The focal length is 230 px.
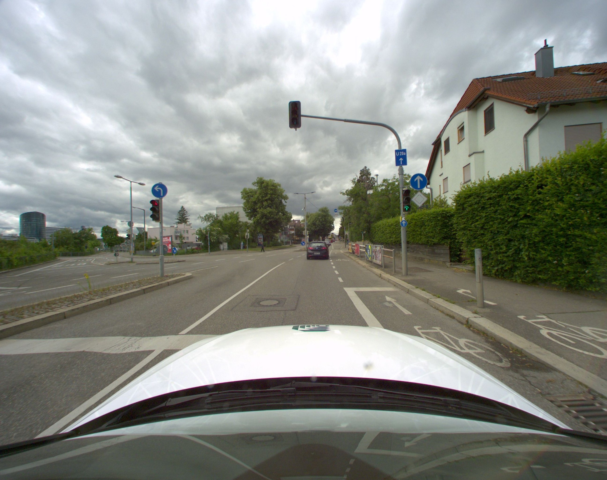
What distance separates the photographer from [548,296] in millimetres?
4938

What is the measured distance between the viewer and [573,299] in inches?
182

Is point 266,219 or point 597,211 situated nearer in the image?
point 597,211

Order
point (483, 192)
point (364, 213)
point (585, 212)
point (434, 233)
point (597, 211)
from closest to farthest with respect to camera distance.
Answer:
point (597, 211)
point (585, 212)
point (483, 192)
point (434, 233)
point (364, 213)

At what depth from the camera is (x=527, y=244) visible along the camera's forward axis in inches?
224

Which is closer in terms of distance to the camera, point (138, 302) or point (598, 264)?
point (598, 264)

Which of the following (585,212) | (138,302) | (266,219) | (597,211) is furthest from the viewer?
(266,219)

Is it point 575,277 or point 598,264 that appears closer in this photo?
point 598,264

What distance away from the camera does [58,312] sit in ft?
15.5

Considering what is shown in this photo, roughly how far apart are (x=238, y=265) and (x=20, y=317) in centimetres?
988

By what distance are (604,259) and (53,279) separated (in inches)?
827

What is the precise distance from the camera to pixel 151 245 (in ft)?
141

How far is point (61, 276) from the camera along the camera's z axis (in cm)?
1335

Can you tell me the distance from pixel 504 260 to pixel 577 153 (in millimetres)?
3023

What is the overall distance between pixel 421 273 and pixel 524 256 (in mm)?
3277

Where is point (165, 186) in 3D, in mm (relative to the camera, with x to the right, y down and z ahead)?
(-5672, -2037, 9064)

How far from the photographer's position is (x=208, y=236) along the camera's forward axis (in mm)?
37644

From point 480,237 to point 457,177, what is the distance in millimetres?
9577

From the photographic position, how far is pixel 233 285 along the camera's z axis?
25.7 ft

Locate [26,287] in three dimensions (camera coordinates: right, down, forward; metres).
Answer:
(-11.91, 2.05, 9.62)

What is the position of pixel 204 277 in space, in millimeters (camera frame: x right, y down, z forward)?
(-4525, 1666, 9980)

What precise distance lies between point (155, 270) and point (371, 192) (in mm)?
18919

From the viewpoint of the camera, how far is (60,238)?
57.0m
